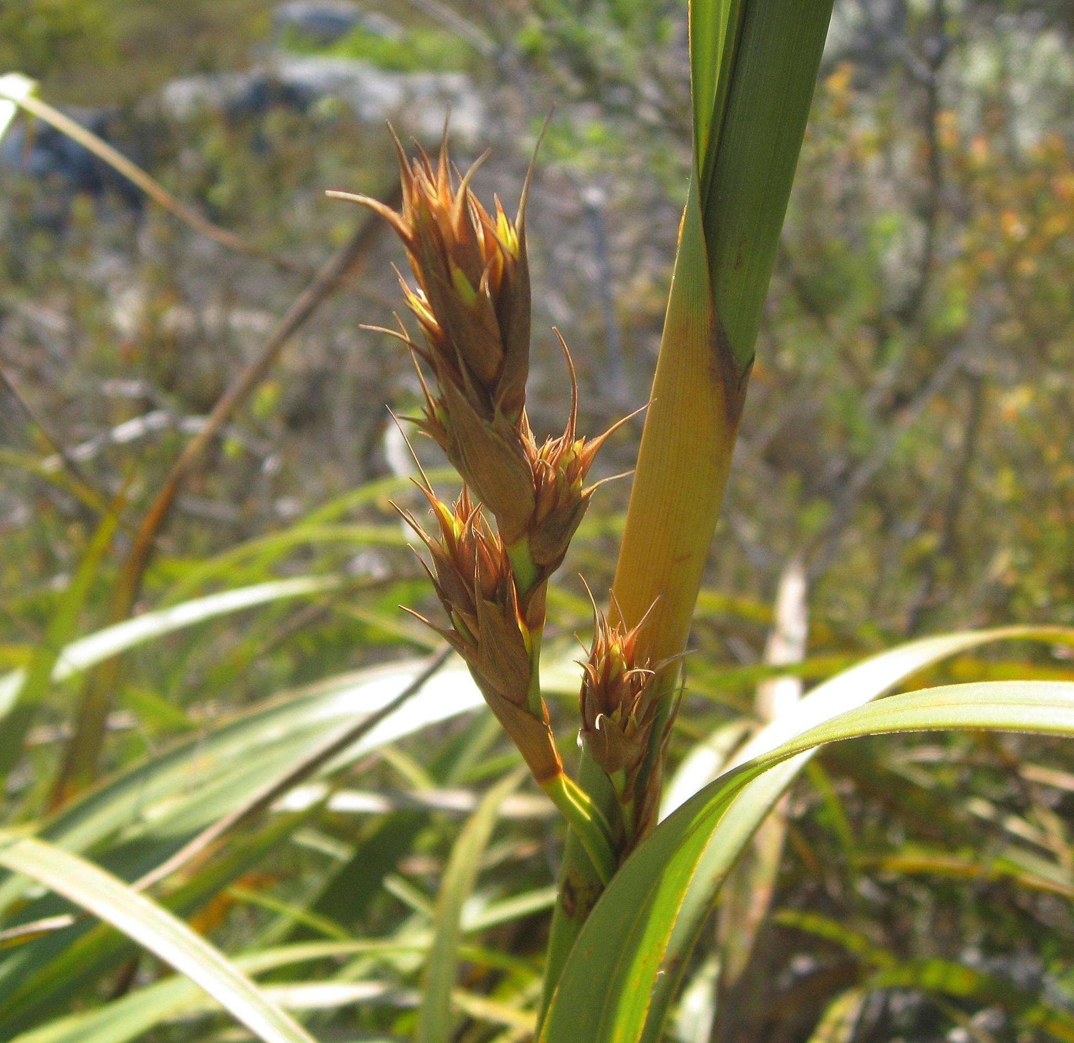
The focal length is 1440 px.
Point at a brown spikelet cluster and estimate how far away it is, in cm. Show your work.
Pixel: (491, 452)
Endpoints: (442, 146), (566, 812)
Size in the image = √((566 - 442)² + (812 - 146)²) = 677 px
True size ≈ 9.6 cm
Distance = focal length · true size / size in the image = 1440 · 9.6 / 677 = 20.4 cm
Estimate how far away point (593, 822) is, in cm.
23.1
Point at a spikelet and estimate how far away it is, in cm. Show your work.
Pixel: (471, 328)
Endpoints: (444, 134), (509, 543)
Size in the image = √((509 - 444)² + (543 - 134)²) = 414 px
True size ≈ 5.6 cm
Distance = focal length · true size / size in the image = 1440 · 5.6 / 414 = 19.5 cm
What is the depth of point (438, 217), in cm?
19.0
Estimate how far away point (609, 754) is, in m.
0.221
